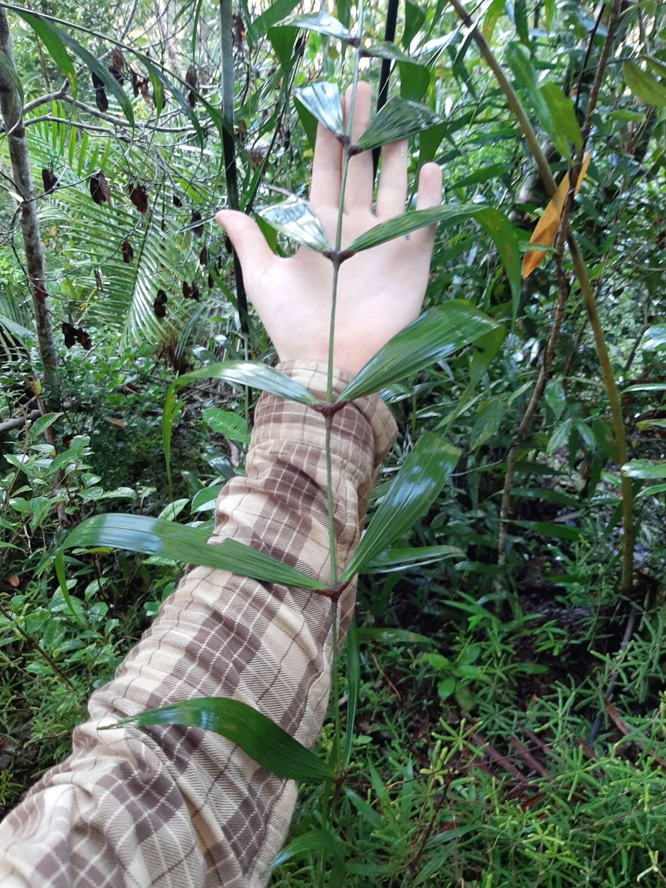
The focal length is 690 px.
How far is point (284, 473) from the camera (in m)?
0.525
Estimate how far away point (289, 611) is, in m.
0.486
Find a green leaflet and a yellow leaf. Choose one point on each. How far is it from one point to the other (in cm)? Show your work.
Green leaflet: at (183, 547), depth ≈ 42.1 cm
Yellow leaf: at (550, 221), depth ≈ 60.4 cm
Offset in the image plane ≈ 38.3 cm
Depth offset = 60.4 − 42.1 = 18.3 cm
Straight-line distance = √(offset in the image plane² + depth offset²) = √(38.3² + 18.3²) = 42.4 cm
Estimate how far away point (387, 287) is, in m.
0.577
